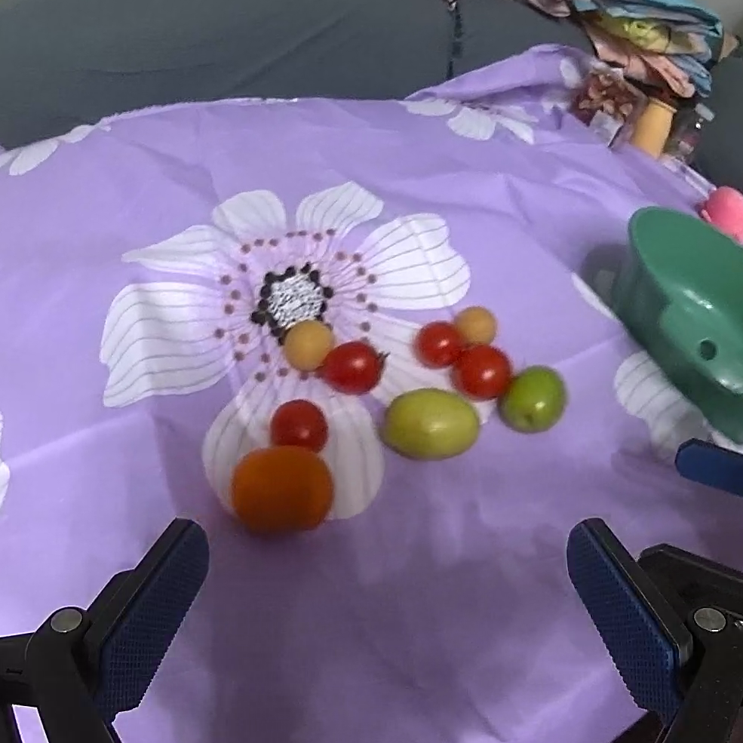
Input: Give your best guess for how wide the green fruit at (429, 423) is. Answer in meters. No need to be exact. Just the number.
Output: 0.05
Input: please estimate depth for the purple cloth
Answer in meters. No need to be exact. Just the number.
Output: 0.20
